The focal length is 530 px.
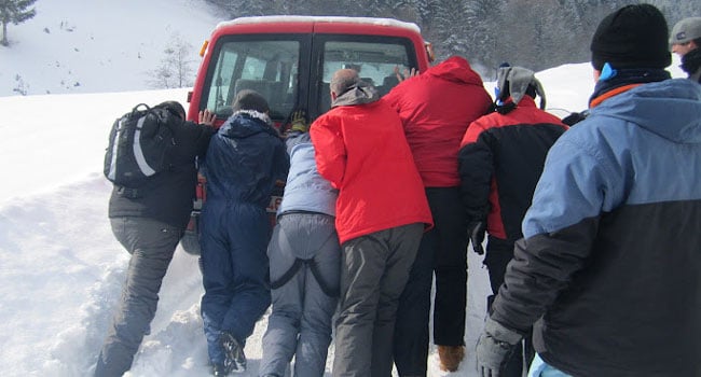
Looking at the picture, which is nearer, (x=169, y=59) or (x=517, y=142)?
(x=517, y=142)

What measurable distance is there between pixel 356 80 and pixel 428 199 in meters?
0.82

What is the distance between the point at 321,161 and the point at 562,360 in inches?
61.6

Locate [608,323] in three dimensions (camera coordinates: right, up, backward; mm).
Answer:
(858, -450, -1766)

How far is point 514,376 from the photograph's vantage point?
291 cm

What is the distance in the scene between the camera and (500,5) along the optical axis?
47.1 metres

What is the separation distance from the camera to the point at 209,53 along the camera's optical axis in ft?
13.2

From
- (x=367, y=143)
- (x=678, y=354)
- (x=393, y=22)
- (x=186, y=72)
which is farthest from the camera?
(x=186, y=72)

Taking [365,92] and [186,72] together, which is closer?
[365,92]

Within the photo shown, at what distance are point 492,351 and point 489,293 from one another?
2521 millimetres

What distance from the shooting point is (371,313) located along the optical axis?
9.59ft

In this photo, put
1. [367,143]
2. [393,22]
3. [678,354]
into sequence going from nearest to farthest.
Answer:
[678,354]
[367,143]
[393,22]

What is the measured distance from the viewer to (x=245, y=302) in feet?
11.1

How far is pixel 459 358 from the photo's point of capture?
11.1 feet

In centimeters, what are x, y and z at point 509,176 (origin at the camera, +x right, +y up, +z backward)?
(87, 7, -292)

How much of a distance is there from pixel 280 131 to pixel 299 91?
0.34 metres

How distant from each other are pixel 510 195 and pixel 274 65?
2.10 metres

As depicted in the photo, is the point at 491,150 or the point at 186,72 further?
the point at 186,72

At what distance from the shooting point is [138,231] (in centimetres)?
335

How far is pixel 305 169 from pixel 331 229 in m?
0.40

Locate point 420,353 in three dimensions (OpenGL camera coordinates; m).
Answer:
(0.40, -0.96, -3.07)

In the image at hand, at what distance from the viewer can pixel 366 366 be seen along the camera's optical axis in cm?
288

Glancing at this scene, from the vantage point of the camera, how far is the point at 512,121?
9.69 feet
